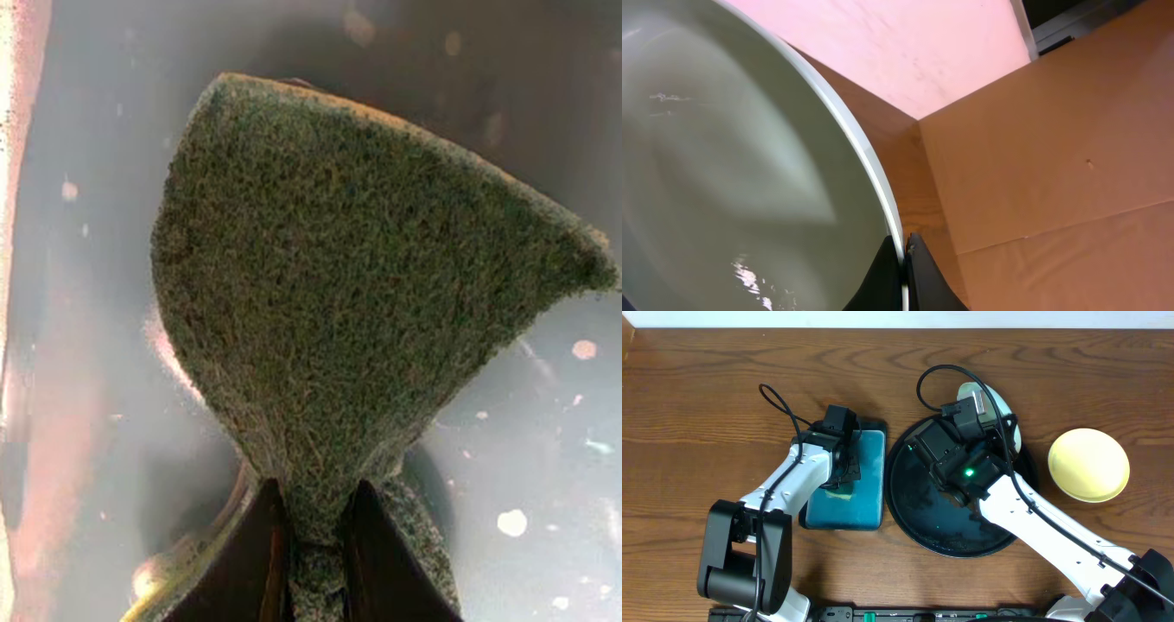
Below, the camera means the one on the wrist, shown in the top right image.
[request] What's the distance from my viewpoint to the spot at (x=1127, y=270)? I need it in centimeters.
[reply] 51.5 centimeters
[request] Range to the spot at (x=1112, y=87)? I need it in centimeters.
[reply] 58.8 centimeters
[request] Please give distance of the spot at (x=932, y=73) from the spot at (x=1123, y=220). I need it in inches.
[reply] 19.6 inches
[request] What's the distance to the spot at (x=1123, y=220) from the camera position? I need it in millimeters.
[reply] 532 millimeters
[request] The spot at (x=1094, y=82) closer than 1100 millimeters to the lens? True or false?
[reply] True
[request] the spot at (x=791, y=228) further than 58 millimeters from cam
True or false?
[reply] True
